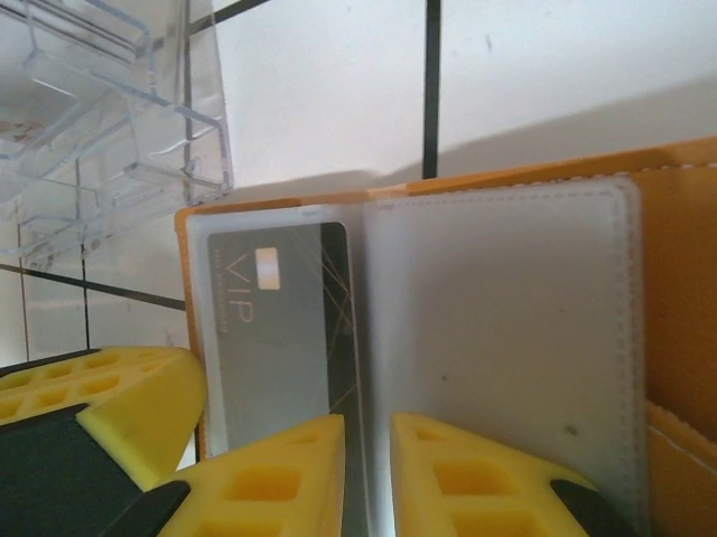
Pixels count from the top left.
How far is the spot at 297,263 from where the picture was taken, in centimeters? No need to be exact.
10 cm

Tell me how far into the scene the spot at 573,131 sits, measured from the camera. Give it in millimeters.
84 mm

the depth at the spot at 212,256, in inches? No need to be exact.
5 in

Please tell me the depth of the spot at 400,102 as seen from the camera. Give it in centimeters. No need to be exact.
11 cm

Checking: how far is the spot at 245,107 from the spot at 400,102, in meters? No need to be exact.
0.06 m

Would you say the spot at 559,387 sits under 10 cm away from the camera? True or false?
true

